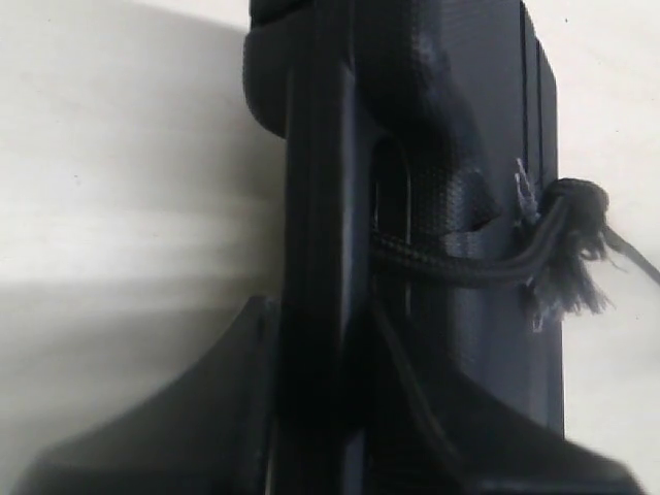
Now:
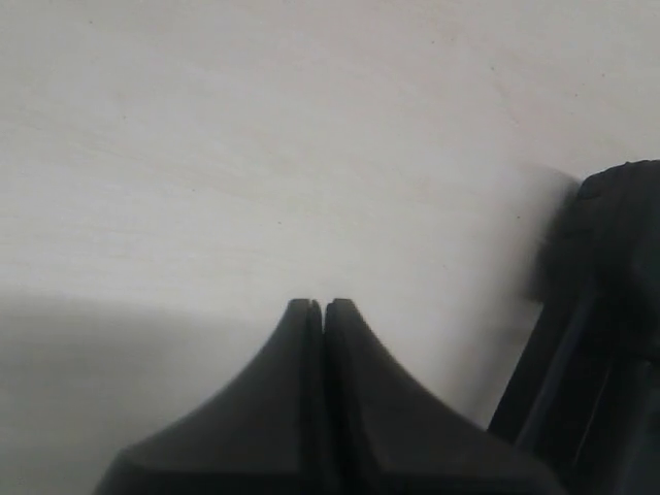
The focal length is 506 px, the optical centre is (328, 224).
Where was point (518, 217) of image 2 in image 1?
hidden
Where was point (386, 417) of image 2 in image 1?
on the gripper
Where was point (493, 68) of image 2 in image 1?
out of view
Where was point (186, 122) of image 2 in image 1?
out of view
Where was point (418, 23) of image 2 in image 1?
out of view
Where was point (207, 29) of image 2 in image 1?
out of view
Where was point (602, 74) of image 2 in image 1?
out of view
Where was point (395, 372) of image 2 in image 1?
on the gripper
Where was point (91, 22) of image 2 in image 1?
out of view
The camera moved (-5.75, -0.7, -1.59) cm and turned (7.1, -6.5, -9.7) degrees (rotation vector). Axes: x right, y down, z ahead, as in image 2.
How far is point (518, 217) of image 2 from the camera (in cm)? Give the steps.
Match in image 1: hidden, so can't triangulate
Depth by eye ≈ 31.4 cm
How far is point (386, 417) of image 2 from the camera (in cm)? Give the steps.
Match in image 1: it moves with the camera, so can't triangulate
Depth by eye ≈ 6.8 cm
